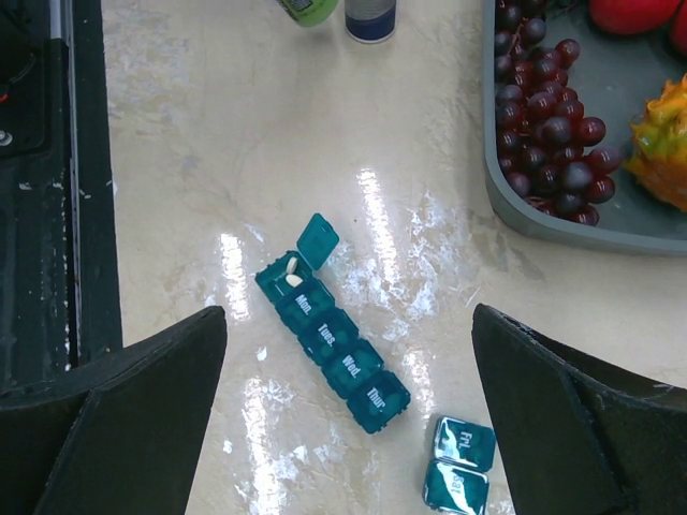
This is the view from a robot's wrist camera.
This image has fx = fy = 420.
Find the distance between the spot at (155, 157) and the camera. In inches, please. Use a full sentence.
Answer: From the viewpoint of this photo, the spot at (155, 157) is 14.9 inches away.
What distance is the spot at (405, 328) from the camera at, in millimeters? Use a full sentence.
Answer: The spot at (405, 328) sits 326 millimeters from the camera.
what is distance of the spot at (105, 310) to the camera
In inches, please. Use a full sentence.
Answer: The spot at (105, 310) lies at roughly 13.4 inches from the camera.
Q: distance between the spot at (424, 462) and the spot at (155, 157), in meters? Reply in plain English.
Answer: Straight-line distance, the spot at (424, 462) to the spot at (155, 157): 0.340 meters.
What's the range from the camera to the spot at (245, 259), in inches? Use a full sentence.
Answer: The spot at (245, 259) appears at a camera distance of 13.7 inches.
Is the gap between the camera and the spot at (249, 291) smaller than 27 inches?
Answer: Yes
